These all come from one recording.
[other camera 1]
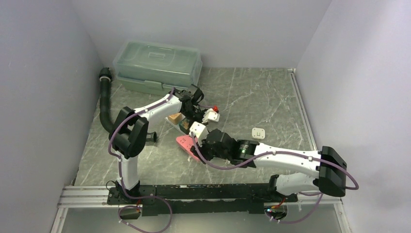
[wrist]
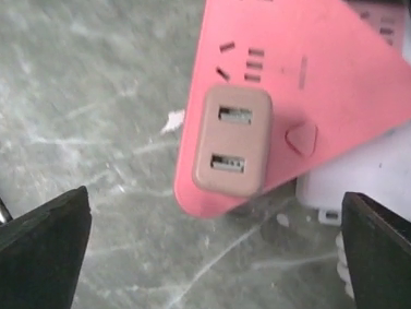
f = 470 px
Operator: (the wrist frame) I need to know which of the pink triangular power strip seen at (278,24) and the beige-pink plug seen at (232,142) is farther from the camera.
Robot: pink triangular power strip
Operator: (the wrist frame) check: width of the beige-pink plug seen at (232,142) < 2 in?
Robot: yes
